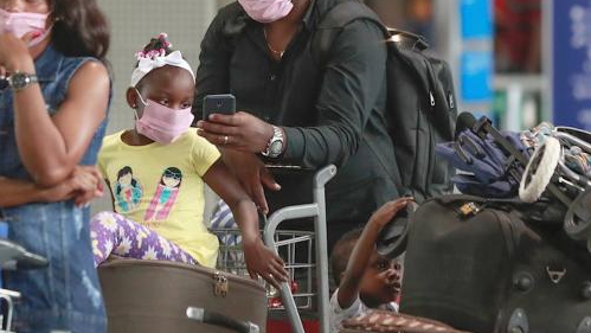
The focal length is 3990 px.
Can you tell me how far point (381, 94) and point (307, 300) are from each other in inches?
30.2

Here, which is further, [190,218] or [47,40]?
[190,218]

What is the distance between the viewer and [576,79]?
26.5 metres

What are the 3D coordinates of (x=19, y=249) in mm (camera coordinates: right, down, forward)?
(-636, 191, 9198)

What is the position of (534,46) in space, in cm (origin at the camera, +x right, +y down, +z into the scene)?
(228, -114, 3797)

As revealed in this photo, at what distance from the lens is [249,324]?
11783 millimetres

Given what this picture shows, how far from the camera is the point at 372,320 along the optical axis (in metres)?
10.3

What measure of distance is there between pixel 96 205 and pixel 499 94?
852 centimetres

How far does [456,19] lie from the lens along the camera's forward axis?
2782cm

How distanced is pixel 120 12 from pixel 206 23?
568mm

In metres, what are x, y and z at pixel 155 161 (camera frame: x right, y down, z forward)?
(-0.45, -0.02, 12.84)

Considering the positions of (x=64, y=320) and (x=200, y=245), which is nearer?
(x=64, y=320)

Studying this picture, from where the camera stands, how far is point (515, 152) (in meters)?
10.6

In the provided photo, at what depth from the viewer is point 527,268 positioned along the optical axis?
10100 mm

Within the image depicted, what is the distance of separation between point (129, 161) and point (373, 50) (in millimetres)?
1039

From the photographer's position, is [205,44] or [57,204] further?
[205,44]

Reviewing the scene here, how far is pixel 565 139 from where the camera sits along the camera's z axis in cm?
1089

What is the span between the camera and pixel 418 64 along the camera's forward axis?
41.5ft

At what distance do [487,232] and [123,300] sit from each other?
1.52m

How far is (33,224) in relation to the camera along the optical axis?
376 inches

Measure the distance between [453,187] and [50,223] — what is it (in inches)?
162
